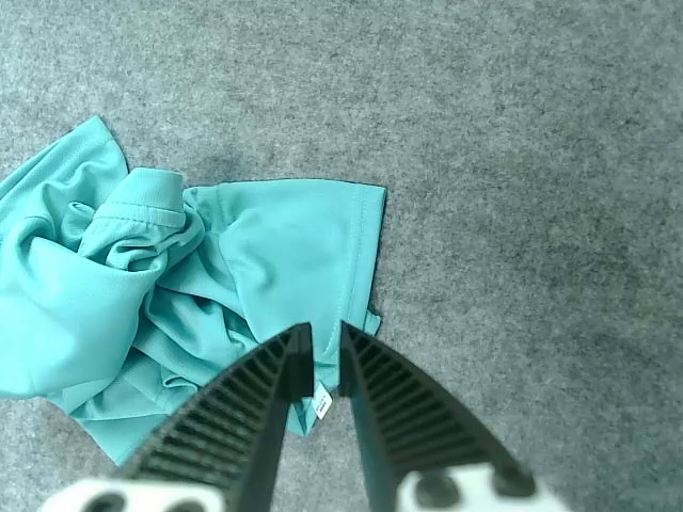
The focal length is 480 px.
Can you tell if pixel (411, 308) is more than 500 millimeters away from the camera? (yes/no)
No.

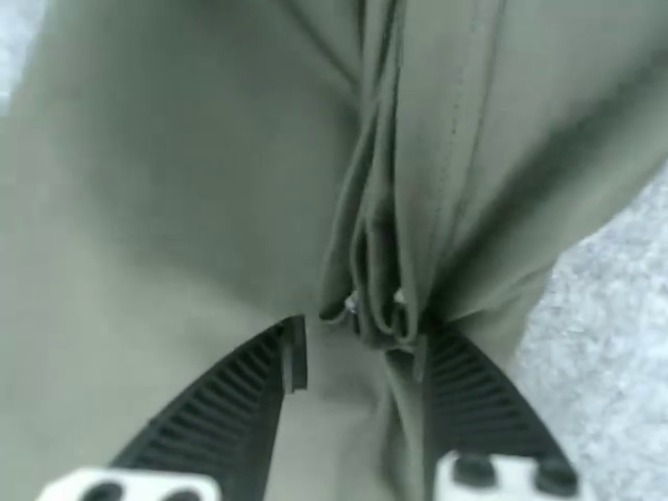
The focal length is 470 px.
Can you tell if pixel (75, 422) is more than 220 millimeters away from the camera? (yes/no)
No.

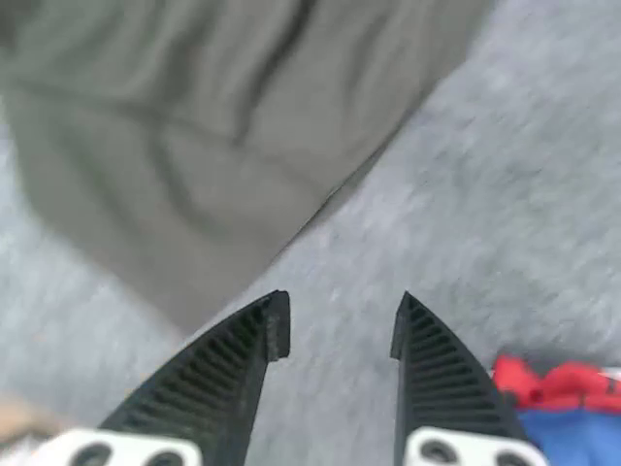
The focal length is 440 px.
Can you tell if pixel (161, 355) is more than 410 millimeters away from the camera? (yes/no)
No.

